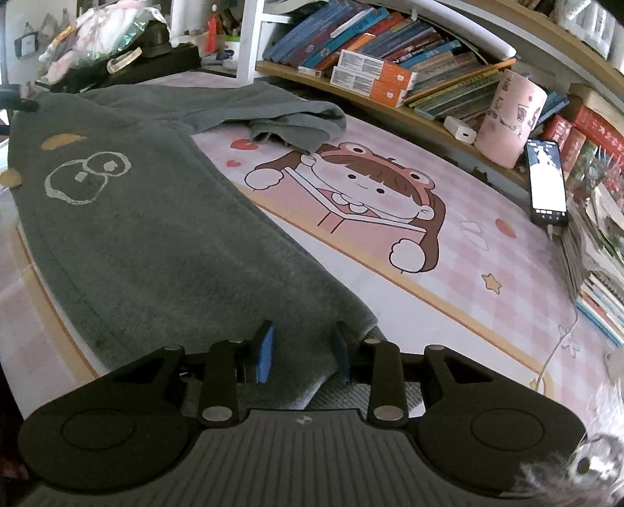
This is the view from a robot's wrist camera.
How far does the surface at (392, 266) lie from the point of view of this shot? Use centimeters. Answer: 23.1 centimeters.
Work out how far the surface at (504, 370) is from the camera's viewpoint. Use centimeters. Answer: 17.5 centimeters.
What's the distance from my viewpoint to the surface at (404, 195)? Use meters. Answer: 0.315 meters.
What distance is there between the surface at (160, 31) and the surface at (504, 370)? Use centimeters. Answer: 89.7 centimeters.
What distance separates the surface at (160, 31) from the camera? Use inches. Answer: 19.7 inches.
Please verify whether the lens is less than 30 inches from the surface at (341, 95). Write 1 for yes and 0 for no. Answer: 1
